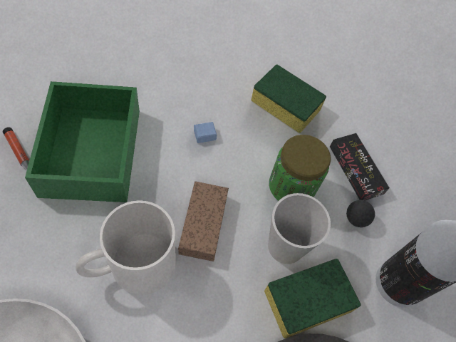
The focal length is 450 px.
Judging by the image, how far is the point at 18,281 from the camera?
585 mm

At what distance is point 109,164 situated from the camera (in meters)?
0.677

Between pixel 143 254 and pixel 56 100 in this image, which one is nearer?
pixel 143 254

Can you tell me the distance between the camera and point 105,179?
0.602 metres

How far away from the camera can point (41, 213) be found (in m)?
0.633

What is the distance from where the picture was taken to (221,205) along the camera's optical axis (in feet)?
2.079

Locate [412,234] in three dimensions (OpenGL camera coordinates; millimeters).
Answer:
(272, -93, -671)

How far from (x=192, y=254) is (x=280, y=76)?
1.080 feet

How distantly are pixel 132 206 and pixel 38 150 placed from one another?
0.178 m

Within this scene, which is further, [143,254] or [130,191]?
[130,191]

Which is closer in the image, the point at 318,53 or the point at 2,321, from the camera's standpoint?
the point at 2,321

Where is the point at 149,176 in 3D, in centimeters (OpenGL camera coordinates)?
(-11.7, -0.8, -67.7)

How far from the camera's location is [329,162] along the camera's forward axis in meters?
0.608

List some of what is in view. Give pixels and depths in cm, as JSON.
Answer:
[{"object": "mug", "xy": [135, 246], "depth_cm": 61.8}, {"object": "bin", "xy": [85, 142], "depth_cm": 69.2}]

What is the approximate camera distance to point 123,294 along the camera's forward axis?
1.932 ft

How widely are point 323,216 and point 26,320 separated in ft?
1.252

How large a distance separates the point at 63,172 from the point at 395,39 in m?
0.652

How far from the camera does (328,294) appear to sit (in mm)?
578
